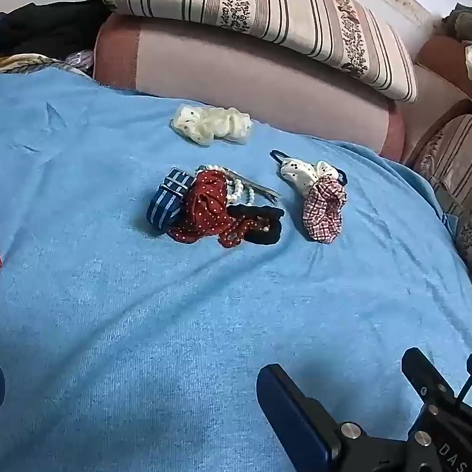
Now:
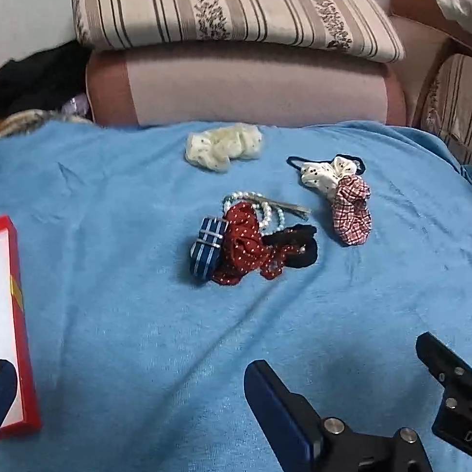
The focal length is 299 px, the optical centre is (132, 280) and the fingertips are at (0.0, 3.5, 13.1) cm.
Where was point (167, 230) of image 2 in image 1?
[135, 180]
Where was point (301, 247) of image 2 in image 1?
[265, 226]
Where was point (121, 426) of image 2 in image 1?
[41, 353]
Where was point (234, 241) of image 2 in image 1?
[198, 196]
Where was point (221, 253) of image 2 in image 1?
[182, 206]
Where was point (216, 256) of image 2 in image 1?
[176, 205]
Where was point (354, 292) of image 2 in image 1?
[311, 283]
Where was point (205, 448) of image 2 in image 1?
[125, 396]
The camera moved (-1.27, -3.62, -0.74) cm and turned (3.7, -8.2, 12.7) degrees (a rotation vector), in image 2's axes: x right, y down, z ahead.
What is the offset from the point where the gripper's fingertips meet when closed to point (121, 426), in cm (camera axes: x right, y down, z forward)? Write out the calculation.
Same point in image 1: (41, 353)
Lens distortion: too large to triangulate
Depth by eye ≈ 20.4 cm
Right of the camera ≈ -0.8 cm
Down from the camera ≈ 10.9 cm
From the fingertips = (right, down, depth) − fingertips = (-0.8, 10.9, 20.4) − (0.0, 3.5, 13.1) = (-0.8, 7.4, 7.3) cm
Between the fingers? no
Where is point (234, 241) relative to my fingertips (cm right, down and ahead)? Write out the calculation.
Same point in image 1: (198, 196)
Lens distortion: small
Without the rotation = (198, 196) rotated by (-3.7, 8.2, -12.7) degrees = (224, 196)
Shift in y = 196 − 241 = -45 px
Pixels from centre = 196 − 280 = -84 px
Depth = (focal length × move down − pixels from centre × move ahead) / shift = (299 × (-3.62) − (-84) × (-0.74)) / (-45) = (-1082.38 − 62.16) / (-45) = -1144.54 / (-45) = 25.4 cm
Right of the camera ≈ 9.1 cm
Down from the camera ≈ -3.4 cm
From the fingertips = (right, down, depth) − fingertips = (9.1, -3.4, 25.4) − (0.0, 3.5, 13.1) = (9.1, -6.9, 12.3) cm
Between the fingers? no
